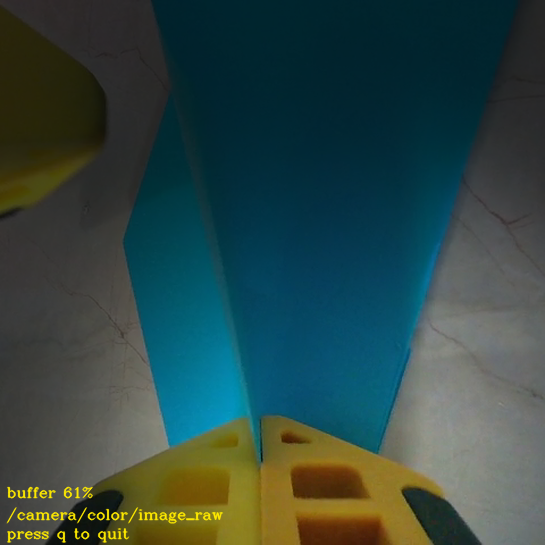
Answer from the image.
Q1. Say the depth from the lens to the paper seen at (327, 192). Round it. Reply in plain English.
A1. 0.10 meters or so.

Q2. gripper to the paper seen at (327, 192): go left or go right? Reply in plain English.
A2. Right, as far as I can tell.

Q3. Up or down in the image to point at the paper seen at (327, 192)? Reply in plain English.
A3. Up, in the image.

